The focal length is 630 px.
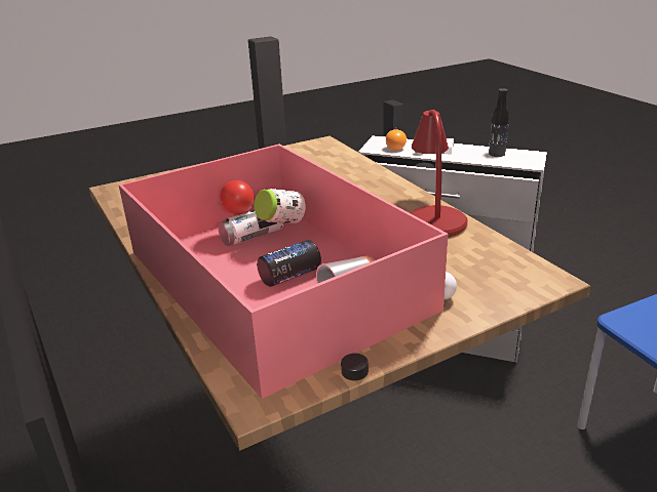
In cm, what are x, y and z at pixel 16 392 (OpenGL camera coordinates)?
(-118.7, -55.8, -246.8)

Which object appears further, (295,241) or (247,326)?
(295,241)

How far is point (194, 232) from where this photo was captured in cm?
152.4

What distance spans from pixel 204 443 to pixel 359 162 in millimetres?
1106

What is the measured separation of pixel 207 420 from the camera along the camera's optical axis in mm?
2283

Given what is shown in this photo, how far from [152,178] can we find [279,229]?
30.9cm

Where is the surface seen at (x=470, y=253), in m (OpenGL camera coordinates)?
(0.319, -0.017, -1.400)

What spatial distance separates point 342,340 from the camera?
42.53 inches

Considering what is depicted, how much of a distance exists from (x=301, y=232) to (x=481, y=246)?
42.7 centimetres

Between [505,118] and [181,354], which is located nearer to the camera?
[505,118]

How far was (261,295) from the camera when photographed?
1282 millimetres

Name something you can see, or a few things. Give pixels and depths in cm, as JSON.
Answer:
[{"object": "can", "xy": [288, 262], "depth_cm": 128.9}, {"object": "jar", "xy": [279, 206], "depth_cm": 139.8}, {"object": "cylinder", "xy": [354, 366], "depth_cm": 104.8}]

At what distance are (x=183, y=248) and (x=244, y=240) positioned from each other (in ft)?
1.12

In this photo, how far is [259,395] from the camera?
1.03m

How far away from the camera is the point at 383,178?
5.854ft

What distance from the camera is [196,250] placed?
1456 mm

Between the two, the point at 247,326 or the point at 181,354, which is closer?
the point at 247,326

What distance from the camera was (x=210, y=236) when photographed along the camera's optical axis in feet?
4.97
